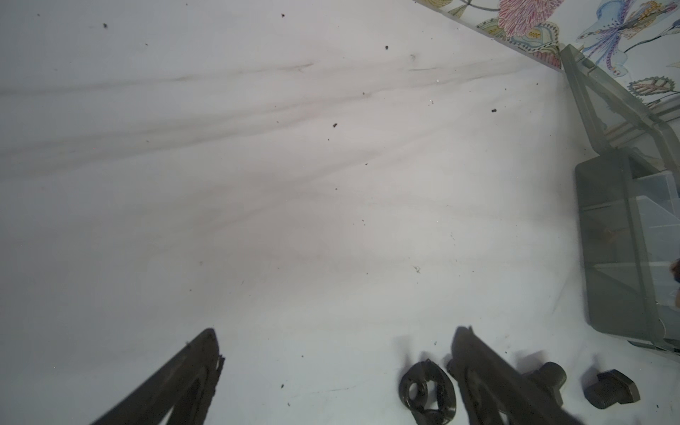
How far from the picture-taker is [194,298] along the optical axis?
132 millimetres

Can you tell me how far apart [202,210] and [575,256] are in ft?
1.24

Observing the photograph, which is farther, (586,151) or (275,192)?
(586,151)

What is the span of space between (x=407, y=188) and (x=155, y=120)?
0.605 feet

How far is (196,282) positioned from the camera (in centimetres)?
13.4

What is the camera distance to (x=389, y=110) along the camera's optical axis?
217mm

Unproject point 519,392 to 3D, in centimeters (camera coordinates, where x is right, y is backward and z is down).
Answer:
(4.9, -6.3, 4.6)

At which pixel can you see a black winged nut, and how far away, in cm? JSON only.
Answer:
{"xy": [426, 389], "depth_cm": 16.3}

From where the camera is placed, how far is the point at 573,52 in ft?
1.21

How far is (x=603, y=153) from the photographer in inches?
11.23

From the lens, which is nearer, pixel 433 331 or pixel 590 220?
pixel 433 331

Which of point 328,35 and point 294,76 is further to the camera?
point 328,35

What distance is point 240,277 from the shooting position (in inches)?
5.61

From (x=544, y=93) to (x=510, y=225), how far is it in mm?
217

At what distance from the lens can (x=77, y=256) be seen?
0.12 metres

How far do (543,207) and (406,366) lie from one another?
0.23 m

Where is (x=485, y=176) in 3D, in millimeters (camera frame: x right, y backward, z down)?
(152, -244, -29)

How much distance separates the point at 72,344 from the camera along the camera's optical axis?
11.1 centimetres
